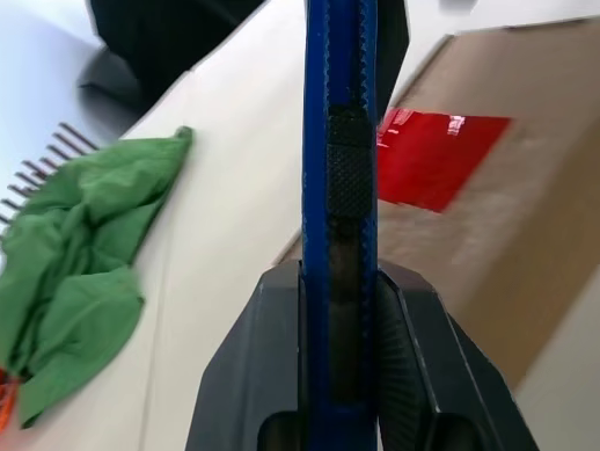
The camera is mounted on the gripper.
is the spot at column 367, row 144 more distant from the lens than the spot at column 114, row 202
Yes or no?
Answer: no
Estimate how far the spot at column 367, row 144 lies from the spot at column 368, row 395 in the physical scene. (Unit: cm) Roughly is fine.
Answer: 5 cm
Is the spot at column 138, row 341 more distant from the camera than 90 cm? Yes or no?
Answer: no
How far into the scene is the spot at column 361, row 44, counting from the camera, in cm? Roughly is fine.
Answer: 9 cm
Tell me: the spot at column 368, row 395 or the spot at column 163, row 260, which is nearer the camera?
Answer: the spot at column 368, row 395
Please tell me the depth of the spot at column 172, row 349 as seen from the camera. (Unit: cm) Roughly is fine.
Answer: 36 cm
Determine the distance from the spot at column 163, row 260 to the spot at column 114, row 202. (Unit: cm) Roughly is fine.
Answer: 9 cm
